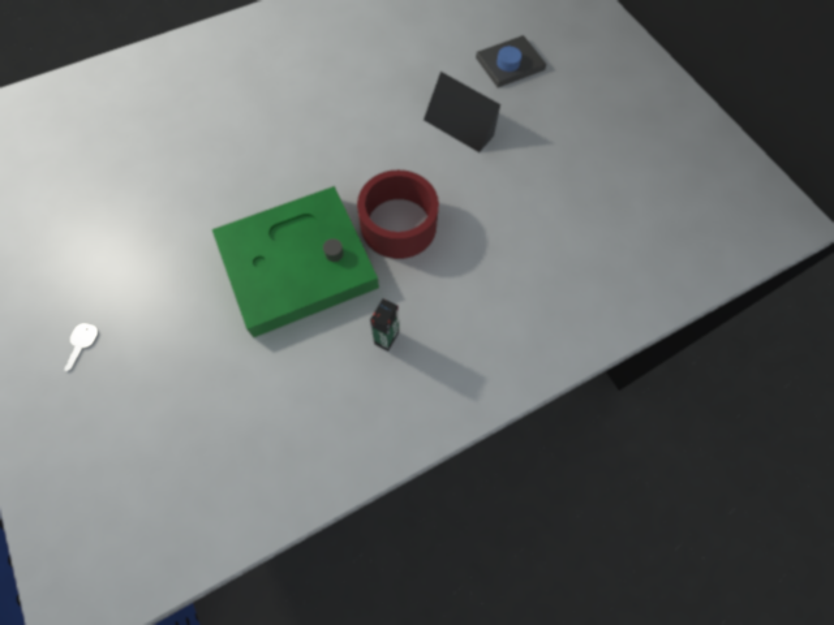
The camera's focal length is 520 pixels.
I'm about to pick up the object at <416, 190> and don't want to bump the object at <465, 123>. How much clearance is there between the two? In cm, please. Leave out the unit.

11

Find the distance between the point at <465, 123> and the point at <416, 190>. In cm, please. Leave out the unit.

13

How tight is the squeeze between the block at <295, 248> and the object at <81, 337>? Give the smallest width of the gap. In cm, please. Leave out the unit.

16

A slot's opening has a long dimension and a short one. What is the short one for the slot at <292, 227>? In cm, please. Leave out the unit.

3

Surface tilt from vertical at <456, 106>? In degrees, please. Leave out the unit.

32

